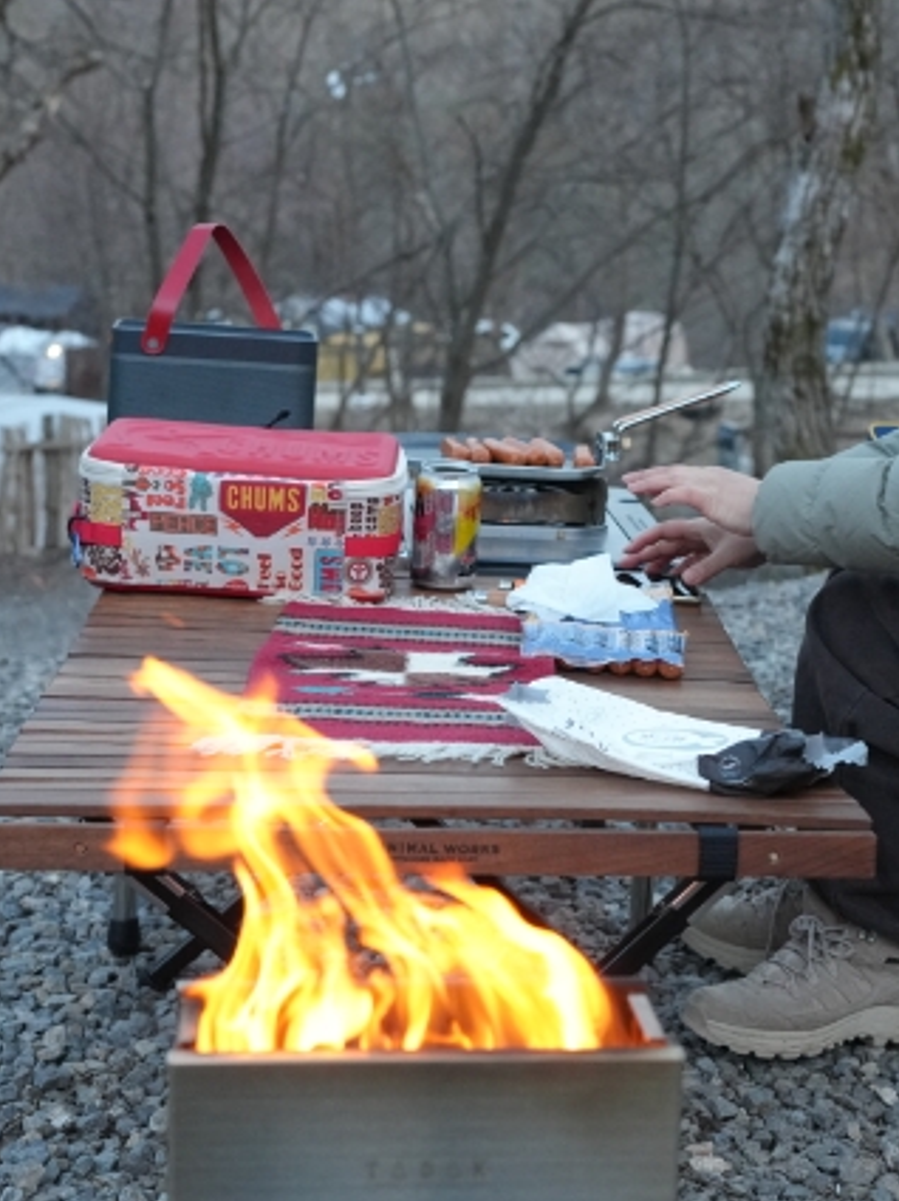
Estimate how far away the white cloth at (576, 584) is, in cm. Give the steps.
Edge pixels: (508, 599), (662, 599)
Physical size ≈ 21.7 cm
Apparent size = 662 - 508 = 154 px
Focal length ≈ 1990 px
Distance = focal length × physical size / apparent size = 1990 × 21.7 / 154 = 280.4 cm
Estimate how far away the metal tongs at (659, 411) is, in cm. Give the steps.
Edge pixels: (599, 463), (744, 380)
Physical size ≈ 28.0 cm
Apparent size = √((744 - 599)² + (463 - 380)²) = 167 px
Distance = focal length × physical size / apparent size = 1990 × 28.0 / 167 = 333.7 cm
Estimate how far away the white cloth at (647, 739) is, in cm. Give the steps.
Edge pixels: (503, 693), (718, 751)
Physical size ≈ 24.3 cm
Apparent size = √((718 - 503)² + (751 - 693)²) = 223 px
Distance = focal length × physical size / apparent size = 1990 × 24.3 / 223 = 216.8 cm
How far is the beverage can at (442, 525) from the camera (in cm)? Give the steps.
Edge pixels: (450, 460), (446, 589)
Physical size ≈ 19.4 cm
Apparent size = √((450 - 446)² + (589 - 460)²) = 129 px
Distance = focal length × physical size / apparent size = 1990 × 19.4 / 129 = 299.3 cm
